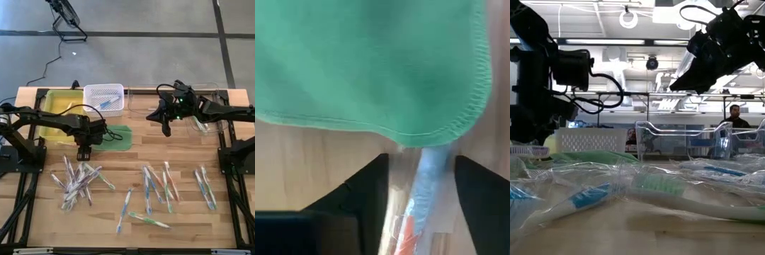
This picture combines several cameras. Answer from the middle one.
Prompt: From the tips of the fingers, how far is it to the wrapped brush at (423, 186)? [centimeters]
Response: 0.8

